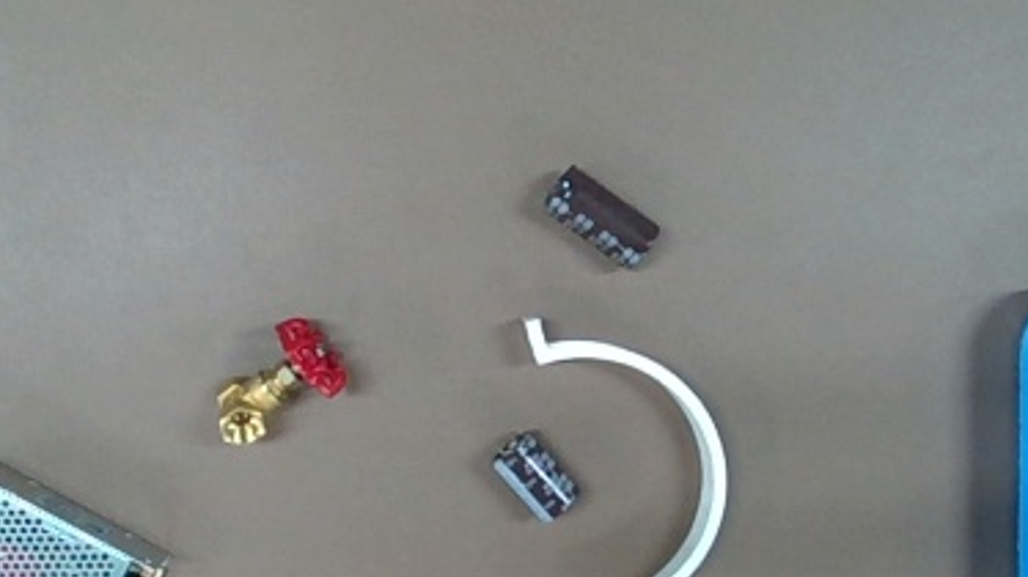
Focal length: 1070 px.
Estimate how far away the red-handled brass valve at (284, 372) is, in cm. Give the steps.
True size ≈ 7.3 cm
Endpoints: (221, 409), (331, 346)
Size in pixels = √((331 - 221)² + (409 - 346)²) = 127 px
Distance from the camera = focal length · true size / size in pixels = 1070 · 7.3 / 127 = 61.5 cm
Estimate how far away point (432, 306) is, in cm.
61.9
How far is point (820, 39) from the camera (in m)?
0.594
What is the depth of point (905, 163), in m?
0.602
